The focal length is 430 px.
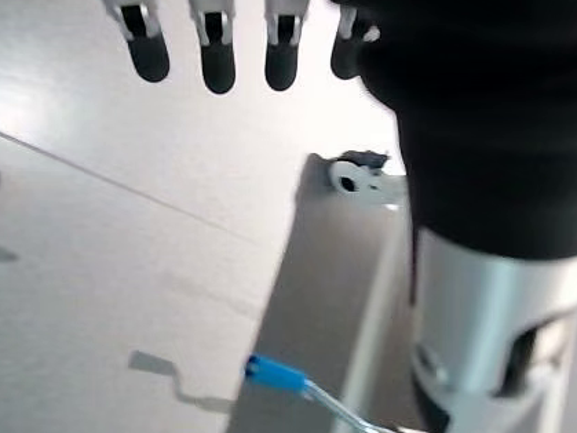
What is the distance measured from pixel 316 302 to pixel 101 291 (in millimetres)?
426

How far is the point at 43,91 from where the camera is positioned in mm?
603

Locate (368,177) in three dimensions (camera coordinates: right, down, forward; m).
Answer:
(0.166, -0.085, 0.926)

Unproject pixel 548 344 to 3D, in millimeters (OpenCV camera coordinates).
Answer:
(81, 40, 137)

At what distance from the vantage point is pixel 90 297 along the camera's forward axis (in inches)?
24.55

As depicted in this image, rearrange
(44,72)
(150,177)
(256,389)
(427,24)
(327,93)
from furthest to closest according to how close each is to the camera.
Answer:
(327,93) > (256,389) > (150,177) > (44,72) > (427,24)

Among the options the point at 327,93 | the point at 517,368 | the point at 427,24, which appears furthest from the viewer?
the point at 327,93

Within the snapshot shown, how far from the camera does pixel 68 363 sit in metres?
0.598

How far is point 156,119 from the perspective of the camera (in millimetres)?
700

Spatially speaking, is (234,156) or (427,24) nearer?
(427,24)

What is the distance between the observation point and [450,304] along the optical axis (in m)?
0.114

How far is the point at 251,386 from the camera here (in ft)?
2.551

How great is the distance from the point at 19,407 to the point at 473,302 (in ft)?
2.139

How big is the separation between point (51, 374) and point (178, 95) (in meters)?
0.473

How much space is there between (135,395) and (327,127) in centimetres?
63.5

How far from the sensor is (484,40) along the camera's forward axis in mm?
67

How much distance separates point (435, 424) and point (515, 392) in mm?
44

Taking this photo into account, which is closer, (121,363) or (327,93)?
(121,363)

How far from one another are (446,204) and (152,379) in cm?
68.1

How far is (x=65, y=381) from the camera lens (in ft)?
1.946

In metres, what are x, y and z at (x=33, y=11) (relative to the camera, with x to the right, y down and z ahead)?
(-0.359, -0.287, 0.599)

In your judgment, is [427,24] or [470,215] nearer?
[427,24]

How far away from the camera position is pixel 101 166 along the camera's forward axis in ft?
2.115
